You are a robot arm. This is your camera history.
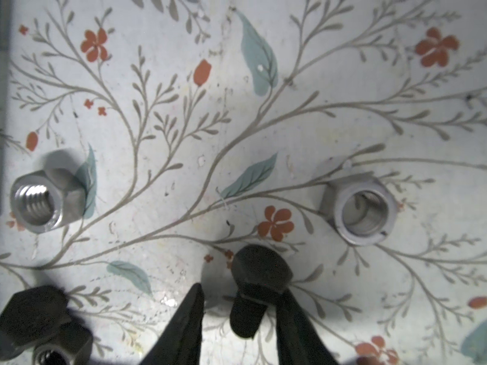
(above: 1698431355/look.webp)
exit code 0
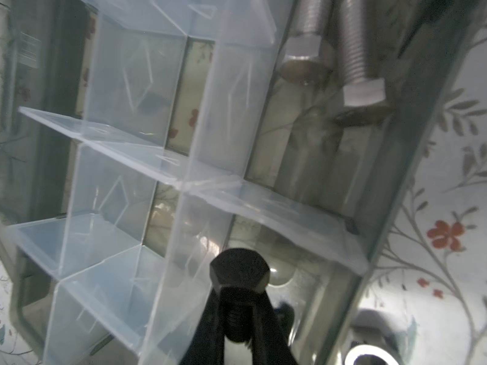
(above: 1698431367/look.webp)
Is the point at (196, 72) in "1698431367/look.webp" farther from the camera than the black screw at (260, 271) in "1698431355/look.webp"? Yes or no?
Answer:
Yes
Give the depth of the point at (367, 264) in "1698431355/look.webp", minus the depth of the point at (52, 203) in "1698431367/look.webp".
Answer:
-59 mm
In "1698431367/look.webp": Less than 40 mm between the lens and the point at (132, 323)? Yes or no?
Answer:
No
